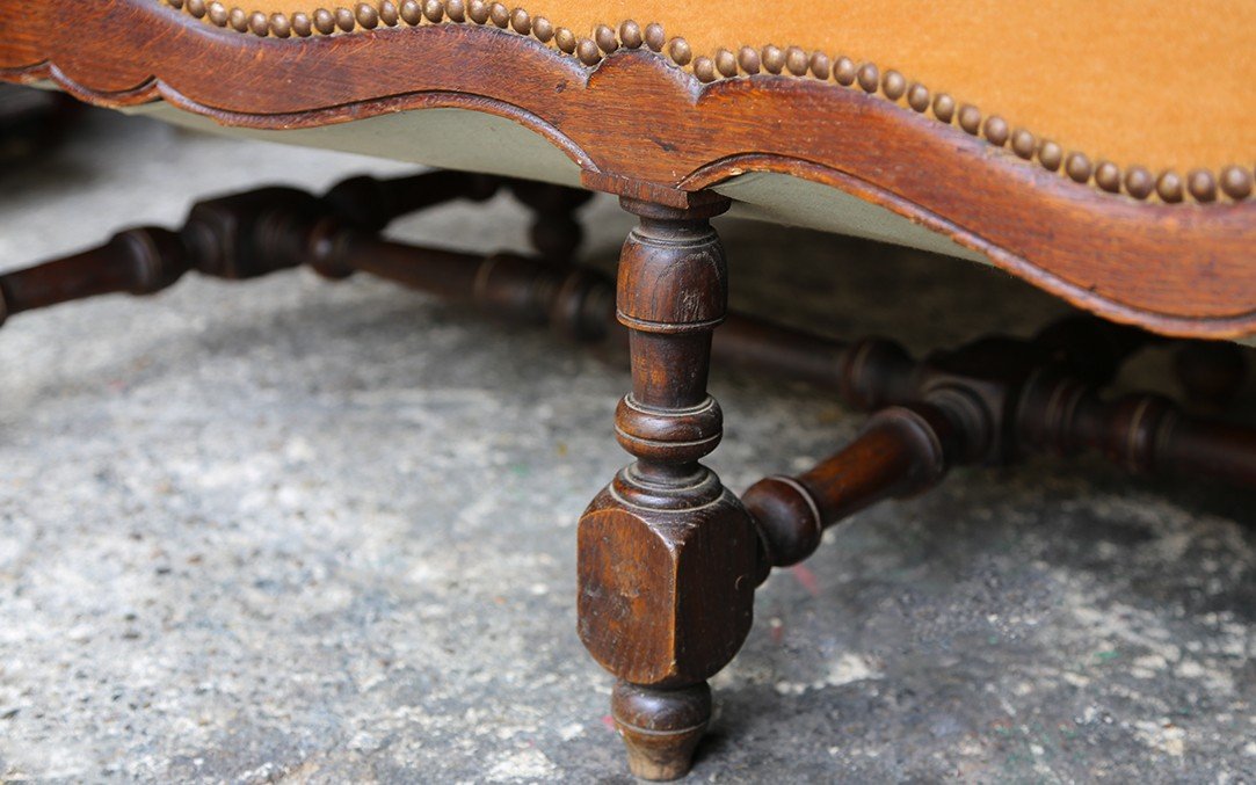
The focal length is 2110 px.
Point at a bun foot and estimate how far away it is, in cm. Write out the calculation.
Position in the image: (661, 727)
Edge pixels: (661, 690), (661, 780)
Size in the image = 780 − 690 = 90 px
Actual size ≈ 4.6 cm
Depth = focal length × actual size ÷ size in the image = 2110 × 4.6 ÷ 90 = 107.8 cm
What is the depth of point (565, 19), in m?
0.997
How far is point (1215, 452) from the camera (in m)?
1.261
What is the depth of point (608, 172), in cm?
101.4
